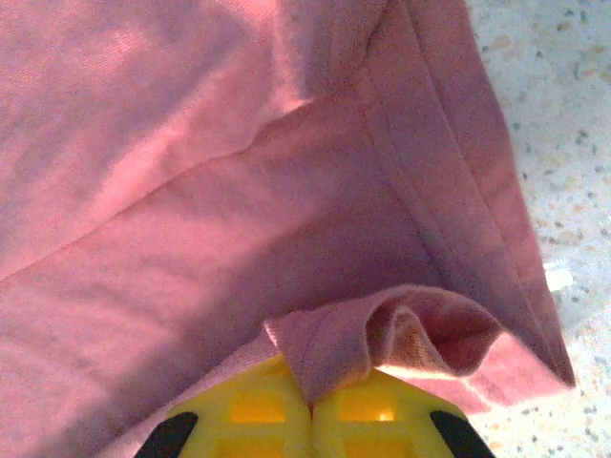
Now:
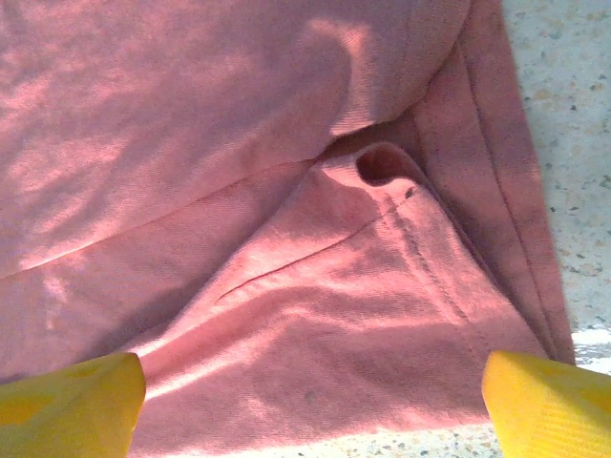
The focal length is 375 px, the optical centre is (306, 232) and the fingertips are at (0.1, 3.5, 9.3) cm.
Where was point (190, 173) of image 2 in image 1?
[100, 184]
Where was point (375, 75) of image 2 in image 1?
[298, 40]
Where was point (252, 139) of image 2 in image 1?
[167, 135]
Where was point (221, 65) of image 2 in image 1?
[111, 45]
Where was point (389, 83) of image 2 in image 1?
[317, 51]
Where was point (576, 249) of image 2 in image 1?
[553, 217]
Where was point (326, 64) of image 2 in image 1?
[239, 31]
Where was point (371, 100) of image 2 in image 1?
[299, 73]
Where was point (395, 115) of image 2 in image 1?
[331, 90]
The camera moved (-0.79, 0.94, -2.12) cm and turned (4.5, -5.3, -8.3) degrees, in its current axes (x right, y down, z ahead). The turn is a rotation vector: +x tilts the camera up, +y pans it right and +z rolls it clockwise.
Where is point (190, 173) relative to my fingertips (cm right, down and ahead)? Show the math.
Same point in image 1: (100, 184)
Lens distortion: small
With the camera's turn undone = (100, 184) rotated by (-4.5, 5.3, 8.3) degrees = (151, 190)
Shift in x = 151 − 190 = -39 px
Pixels from centre = 151 − 306 = -155 px
Depth = (focal length × move right − pixels from centre × move ahead) ÷ shift = (375 × (-0.79) − (-155) × (-2.12)) ÷ (-39) = (-296.25 − 328.6) ÷ (-39) = -624.85 ÷ (-39) = 16.0 cm
Right of the camera = (x − centre x) × depth ÷ focal length = (190 − 306) × 16.0 ÷ 375 = -4.9 cm
Down from the camera = (y − centre y) × depth ÷ focal length = (173 − 232) × 16.0 ÷ 375 = -2.5 cm
From the fingertips = (right, down, depth) − fingertips = (-4.9, -2.5, 16.0) − (0.1, 3.5, 9.3) = (-5.0, -6.0, 6.7) cm
Is that point where the fingertips would close? no
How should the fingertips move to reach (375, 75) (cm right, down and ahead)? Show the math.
Same point in image 1: (298, 40)
Lens distortion: small
With the camera's turn undone = (298, 40) rotated by (-4.5, 5.3, 8.3) degrees = (357, 78)
Shift in x = 357 − 375 = -18 px
Pixels from centre = 357 − 306 = 51 px
Depth = (focal length × move right − pixels from centre × move ahead) ÷ shift = (375 × (-0.79) − 51 × (-2.12)) ÷ (-18) = (-296.25 − (-108.12)) ÷ (-18) = -188.13 ÷ (-18) = 10.5 cm
Right of the camera = (x − centre x) × depth ÷ focal length = (375 − 306) × 10.5 ÷ 375 = 1.9 cm
Down from the camera = (y − centre y) × depth ÷ focal length = (75 − 232) × 10.5 ÷ 375 = -4.4 cm
From the fingertips = (right, down, depth) − fingertips = (1.9, -4.4, 10.5) − (0.1, 3.5, 9.3) = (1.8, -7.9, 1.2) cm
Is that point where the fingertips would close? no
